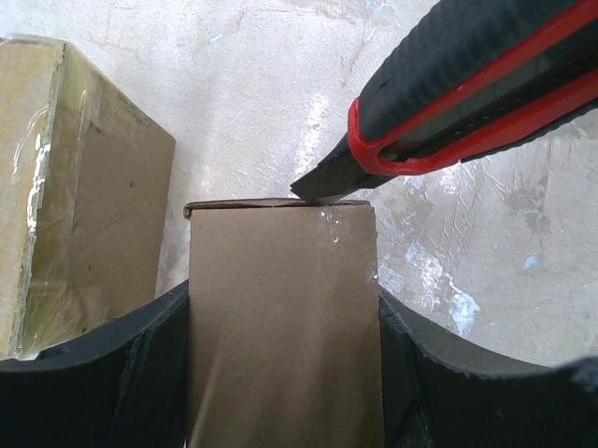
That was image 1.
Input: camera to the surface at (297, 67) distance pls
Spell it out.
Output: twenty-three centimetres
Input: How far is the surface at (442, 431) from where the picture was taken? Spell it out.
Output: seven centimetres
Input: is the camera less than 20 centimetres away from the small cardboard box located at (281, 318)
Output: yes
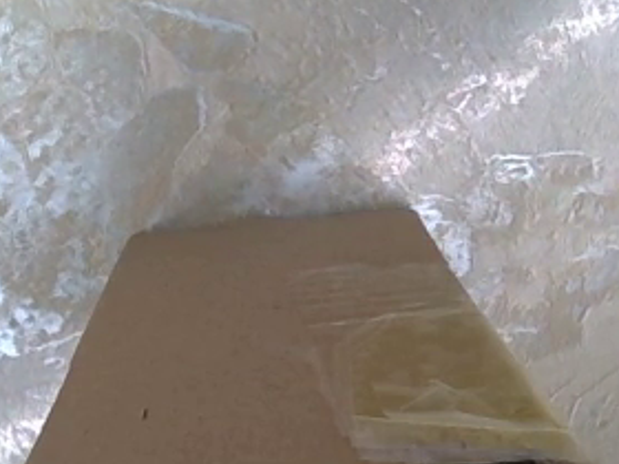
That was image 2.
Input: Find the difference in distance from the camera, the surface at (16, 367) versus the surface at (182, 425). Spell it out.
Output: eight centimetres
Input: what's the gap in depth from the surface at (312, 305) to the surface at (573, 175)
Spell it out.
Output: six centimetres
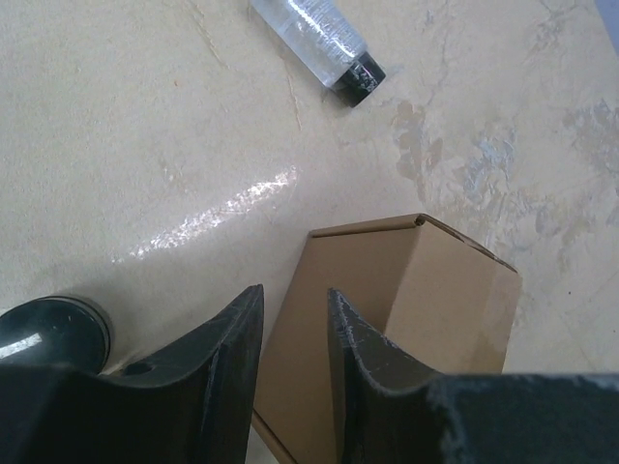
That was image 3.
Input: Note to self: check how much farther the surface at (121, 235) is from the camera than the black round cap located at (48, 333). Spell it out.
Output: four centimetres
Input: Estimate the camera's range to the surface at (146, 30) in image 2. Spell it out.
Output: seventeen centimetres
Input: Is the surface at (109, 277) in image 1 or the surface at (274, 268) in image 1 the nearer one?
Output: the surface at (274, 268) in image 1
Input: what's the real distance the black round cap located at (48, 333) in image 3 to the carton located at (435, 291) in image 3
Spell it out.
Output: sixteen centimetres
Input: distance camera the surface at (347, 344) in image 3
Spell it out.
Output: nine centimetres
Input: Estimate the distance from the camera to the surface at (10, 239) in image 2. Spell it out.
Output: eighteen centimetres
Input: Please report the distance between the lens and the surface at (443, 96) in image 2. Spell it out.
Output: eighteen centimetres
